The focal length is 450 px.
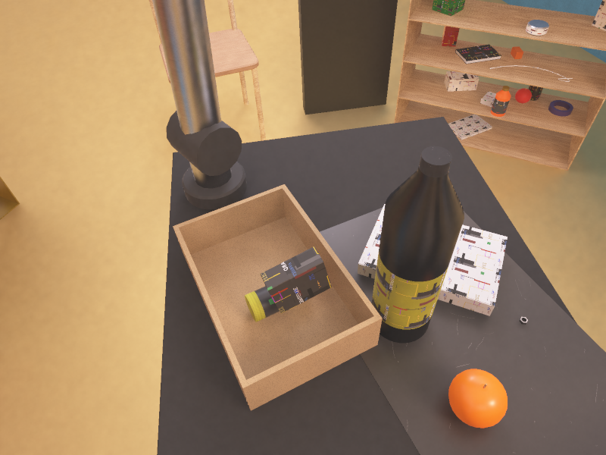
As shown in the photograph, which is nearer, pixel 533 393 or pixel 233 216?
pixel 533 393

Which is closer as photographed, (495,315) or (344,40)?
(495,315)

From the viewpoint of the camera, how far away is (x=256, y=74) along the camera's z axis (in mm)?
2199

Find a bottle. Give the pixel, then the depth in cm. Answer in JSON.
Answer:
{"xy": [416, 247], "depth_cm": 48.9}

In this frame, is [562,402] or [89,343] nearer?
[562,402]

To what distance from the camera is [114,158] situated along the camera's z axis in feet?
8.009

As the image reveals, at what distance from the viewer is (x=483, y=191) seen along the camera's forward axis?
851 mm

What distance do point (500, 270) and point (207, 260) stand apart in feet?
1.557

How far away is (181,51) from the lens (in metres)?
0.646

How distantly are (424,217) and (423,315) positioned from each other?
184 mm

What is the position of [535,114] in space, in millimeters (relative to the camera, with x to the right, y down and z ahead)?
(1143, -554, 2203)

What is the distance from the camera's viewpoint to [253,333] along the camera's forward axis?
0.667 m

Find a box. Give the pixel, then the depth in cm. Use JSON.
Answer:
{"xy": [297, 280], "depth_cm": 59.6}

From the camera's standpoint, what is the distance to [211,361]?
64.5 centimetres

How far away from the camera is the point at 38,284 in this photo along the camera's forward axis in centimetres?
189.7

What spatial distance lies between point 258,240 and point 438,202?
39.5cm

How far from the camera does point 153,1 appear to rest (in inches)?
24.15

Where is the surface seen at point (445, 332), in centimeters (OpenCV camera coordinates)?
(20.9, 15.4, 65.8)

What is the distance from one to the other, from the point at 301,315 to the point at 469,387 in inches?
10.02
